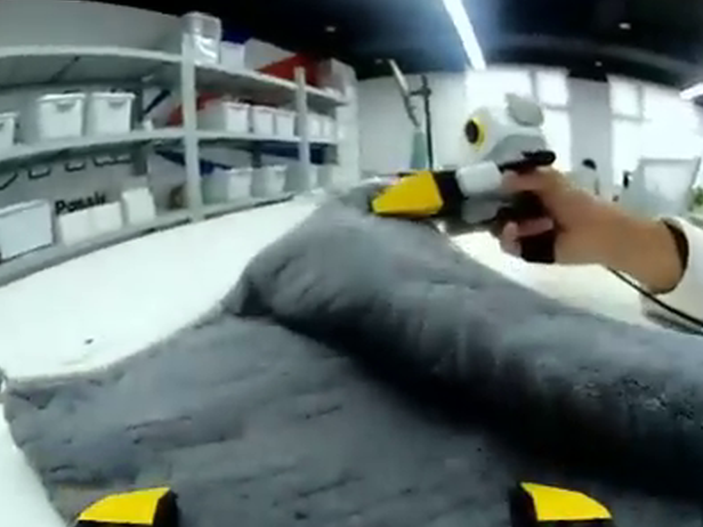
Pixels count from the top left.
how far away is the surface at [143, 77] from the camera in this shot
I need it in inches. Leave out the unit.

90.9

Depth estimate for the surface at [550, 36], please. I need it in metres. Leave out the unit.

3.815

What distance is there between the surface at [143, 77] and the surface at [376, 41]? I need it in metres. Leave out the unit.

3.337

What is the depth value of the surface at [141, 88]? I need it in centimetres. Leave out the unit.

248.8

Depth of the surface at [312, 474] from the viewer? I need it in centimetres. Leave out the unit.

11.6

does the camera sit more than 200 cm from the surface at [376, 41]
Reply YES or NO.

YES

